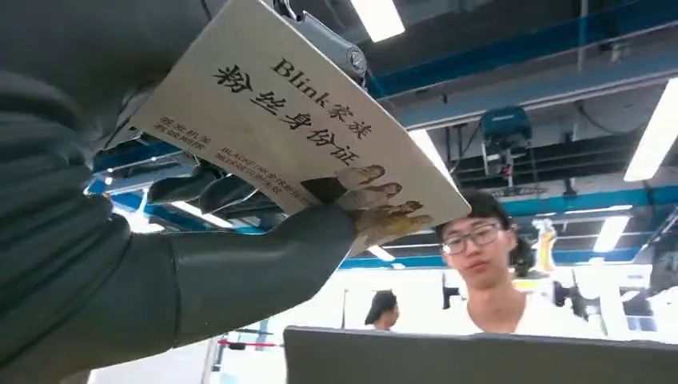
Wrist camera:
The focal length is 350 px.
what's the real distance the surface at [504, 338] to the surface at [585, 342]
Measure in inches. Leave out the unit.
1.5

Distance of the surface at [585, 342] from the lens in inches? Leave out the unit.
7.1

What is the distance between the camera and the surface at [504, 338] in inches? Leave out the unit.
7.6

